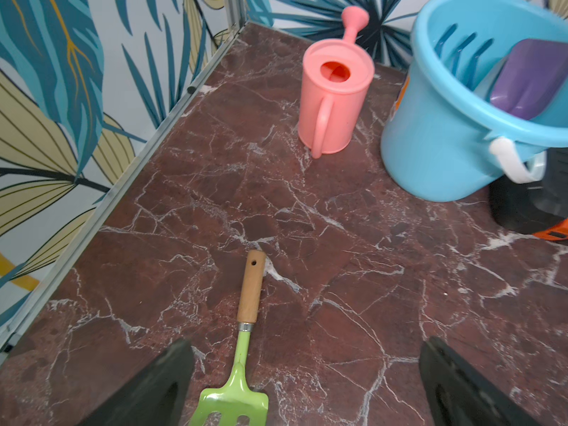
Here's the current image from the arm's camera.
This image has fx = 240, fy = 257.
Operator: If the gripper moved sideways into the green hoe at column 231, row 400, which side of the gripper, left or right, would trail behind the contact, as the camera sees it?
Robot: right
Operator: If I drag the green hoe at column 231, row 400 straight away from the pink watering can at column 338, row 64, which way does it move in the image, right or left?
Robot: left
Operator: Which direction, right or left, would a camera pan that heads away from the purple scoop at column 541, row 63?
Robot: left
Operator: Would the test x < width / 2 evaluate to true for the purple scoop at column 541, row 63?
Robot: no
